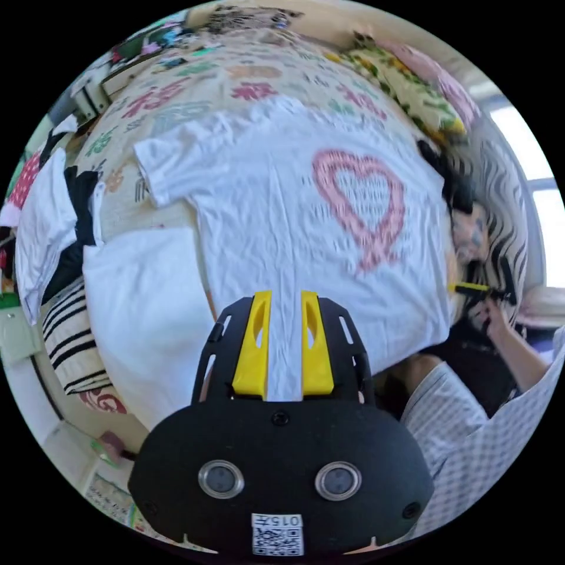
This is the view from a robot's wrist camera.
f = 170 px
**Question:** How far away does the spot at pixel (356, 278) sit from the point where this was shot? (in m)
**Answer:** 0.364 m.

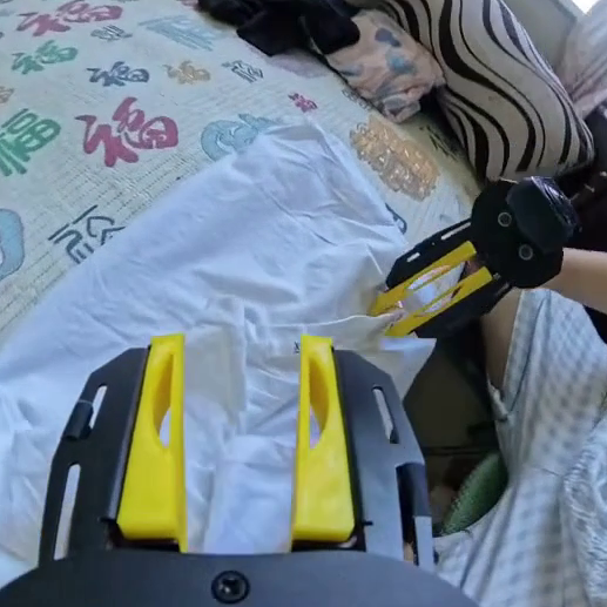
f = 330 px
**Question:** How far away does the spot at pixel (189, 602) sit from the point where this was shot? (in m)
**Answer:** 0.038 m.

